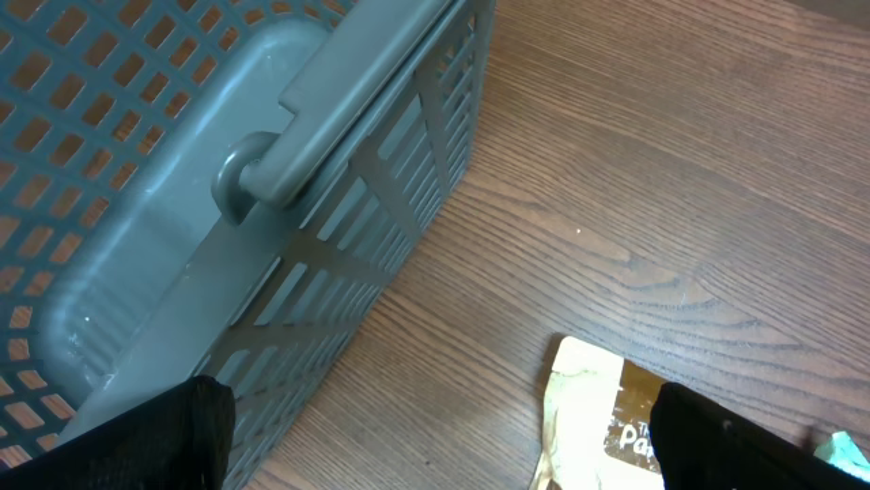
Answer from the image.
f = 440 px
lateral and vertical TCP move to the grey plastic basket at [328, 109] ... 3 centimeters left, 5 centimeters up.
the grey plastic basket forward offset from fingertips along the tool axis ... 4 centimeters.
